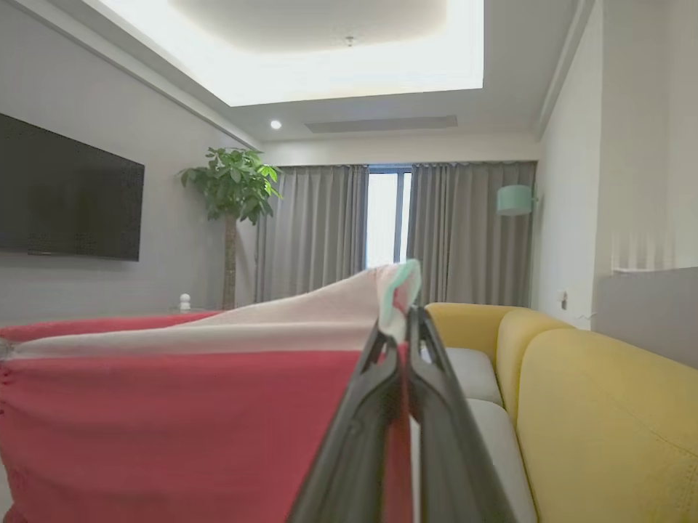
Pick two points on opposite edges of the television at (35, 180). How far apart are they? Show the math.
Actual span ≈ 71.0 cm
Endpoints: (30, 254), (40, 128)
Span in the image = √((40 - 30)² + (254 - 128)²) = 126 px
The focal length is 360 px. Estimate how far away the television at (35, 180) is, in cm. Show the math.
Distance = focal length × actual span / span in the image = 360 × 71.0 / 126 = 202.9 cm
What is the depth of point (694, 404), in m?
0.448
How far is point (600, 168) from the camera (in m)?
1.556
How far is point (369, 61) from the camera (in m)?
2.573
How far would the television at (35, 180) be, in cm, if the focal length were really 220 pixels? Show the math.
Distance = focal length × actual span / span in the image = 220 × 71.0 / 126 = 124.0 cm
